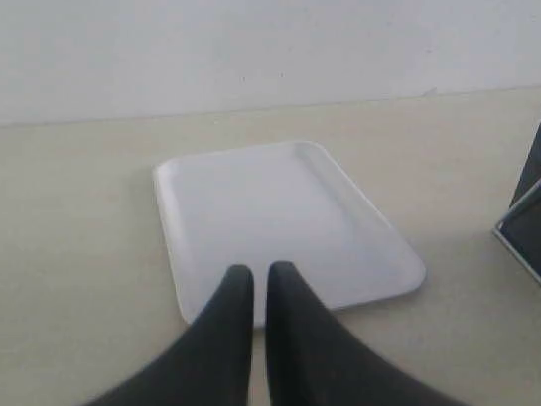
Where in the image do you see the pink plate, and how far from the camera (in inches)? Not in this picture.
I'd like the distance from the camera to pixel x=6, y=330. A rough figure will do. 14 inches.
